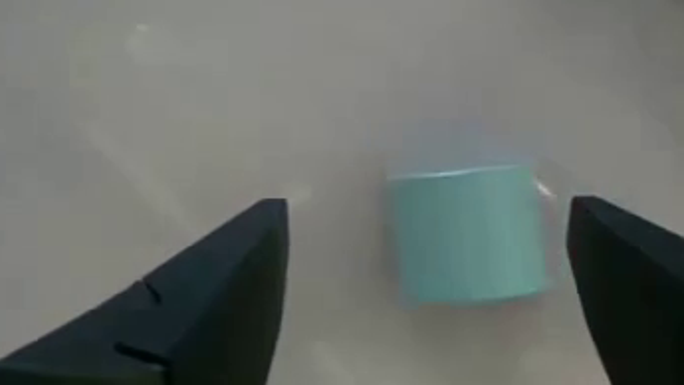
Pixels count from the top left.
<question>Find the left/right offset of the mint-green block relative to the tips of the gripper.</question>
<answer>right 1.1 cm</answer>
<question>If we only count the gripper's forward direction, how far is the mint-green block from the fingertips?</question>
<answer>about 4.4 cm</answer>
